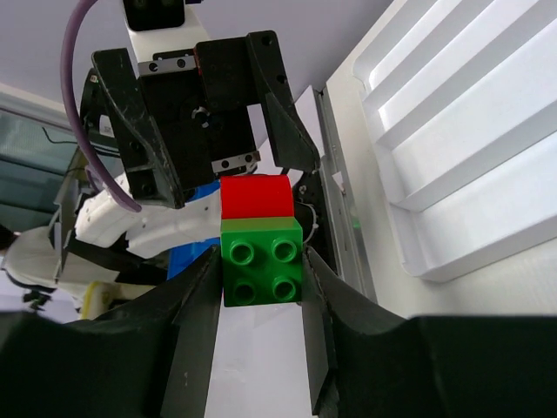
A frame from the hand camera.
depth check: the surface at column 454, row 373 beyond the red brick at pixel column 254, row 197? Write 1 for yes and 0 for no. 0
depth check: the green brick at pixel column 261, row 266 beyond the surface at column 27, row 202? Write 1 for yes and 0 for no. 0
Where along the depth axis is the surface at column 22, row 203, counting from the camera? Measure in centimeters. 405.1 centimeters
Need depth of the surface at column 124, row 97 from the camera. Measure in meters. 0.213 meters
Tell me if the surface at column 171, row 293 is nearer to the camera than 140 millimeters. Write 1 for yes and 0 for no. 1
